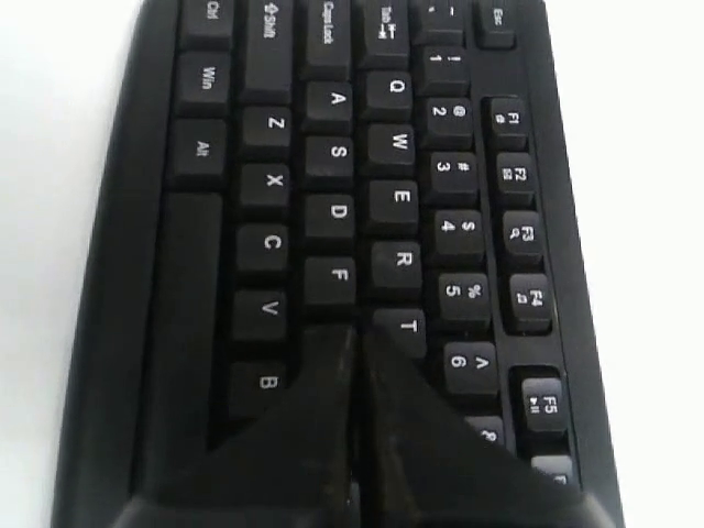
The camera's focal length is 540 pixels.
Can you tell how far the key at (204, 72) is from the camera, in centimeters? ~16.8 cm
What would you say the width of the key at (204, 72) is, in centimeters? ~1.6 cm
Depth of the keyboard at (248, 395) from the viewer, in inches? ~5.5 in
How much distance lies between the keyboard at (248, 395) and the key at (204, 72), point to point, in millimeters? ~98 mm
